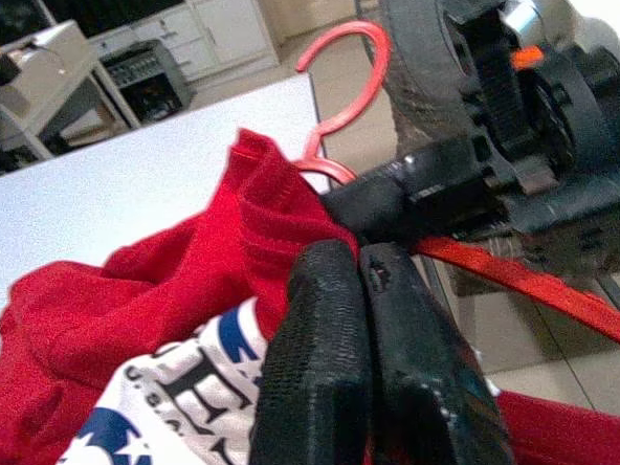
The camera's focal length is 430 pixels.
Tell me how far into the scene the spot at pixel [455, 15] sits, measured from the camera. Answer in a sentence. The range from the camera to the spot at pixel [455, 15] is 97 mm.
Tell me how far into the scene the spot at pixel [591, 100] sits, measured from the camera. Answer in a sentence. The range from the camera to the spot at pixel [591, 100] is 95 mm.
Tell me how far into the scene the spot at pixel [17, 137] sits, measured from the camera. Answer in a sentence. The range from the camera to the spot at pixel [17, 137] is 946 mm.
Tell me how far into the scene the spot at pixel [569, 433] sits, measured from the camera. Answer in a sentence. The range from the camera to the spot at pixel [569, 433] is 122 mm.
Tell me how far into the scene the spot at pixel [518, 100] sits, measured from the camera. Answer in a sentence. The range from the camera to the spot at pixel [518, 100] is 106 mm.
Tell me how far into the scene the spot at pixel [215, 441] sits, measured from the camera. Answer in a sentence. The range from the camera to the spot at pixel [215, 441] is 166 mm.
